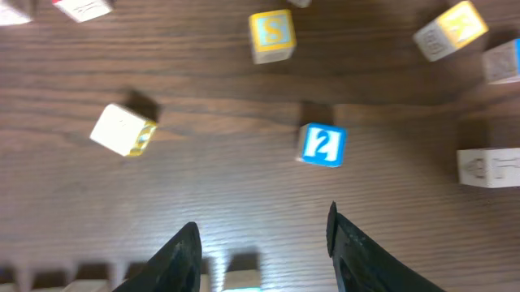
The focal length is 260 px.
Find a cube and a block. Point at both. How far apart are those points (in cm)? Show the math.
Cube: at (123, 130), depth ≈ 19.5 cm
Block: at (271, 29), depth ≈ 20.2 cm
Offset across the image ≈ 13.5 cm
Depth offset = 20.2 - 19.5 = 0.7 cm
Straight-line distance = sqrt(offset across the image^2 + depth offset^2) = sqrt(13.5^2 + 0.7^2) = 13.5 cm
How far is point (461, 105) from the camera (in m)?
0.238
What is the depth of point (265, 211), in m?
0.228
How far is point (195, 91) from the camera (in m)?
0.228
